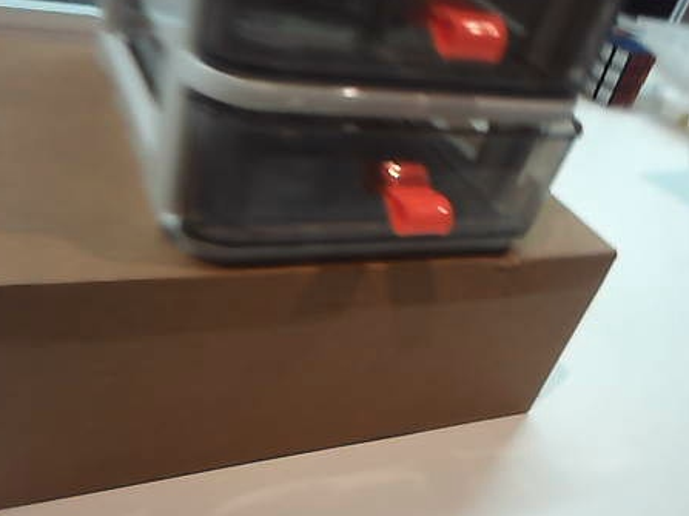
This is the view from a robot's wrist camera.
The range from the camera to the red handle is 220 millimeters.
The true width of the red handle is 21 millimeters.
